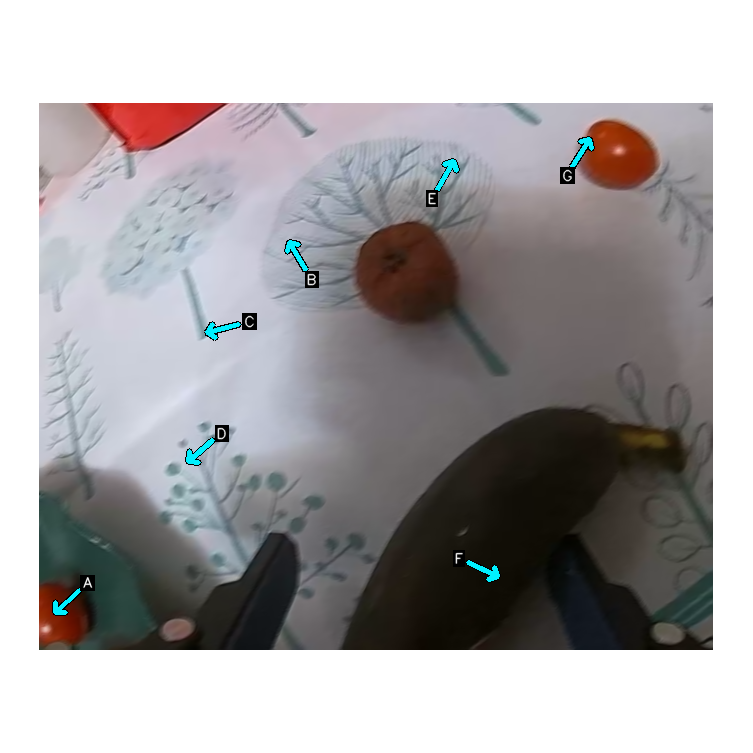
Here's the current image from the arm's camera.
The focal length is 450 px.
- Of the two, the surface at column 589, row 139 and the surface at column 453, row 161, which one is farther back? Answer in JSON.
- {"answer": "surface at column 453, row 161"}
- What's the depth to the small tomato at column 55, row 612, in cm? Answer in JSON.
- {"answer_cm": 12.0}
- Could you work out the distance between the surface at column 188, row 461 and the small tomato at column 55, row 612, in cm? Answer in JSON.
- {"answer_cm": 8.3}
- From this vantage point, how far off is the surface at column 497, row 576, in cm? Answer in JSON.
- {"answer_cm": 8.7}
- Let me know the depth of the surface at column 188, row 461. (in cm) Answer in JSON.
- {"answer_cm": 15.2}
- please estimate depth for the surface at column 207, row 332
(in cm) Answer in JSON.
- {"answer_cm": 17.0}
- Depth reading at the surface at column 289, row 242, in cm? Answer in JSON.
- {"answer_cm": 17.5}
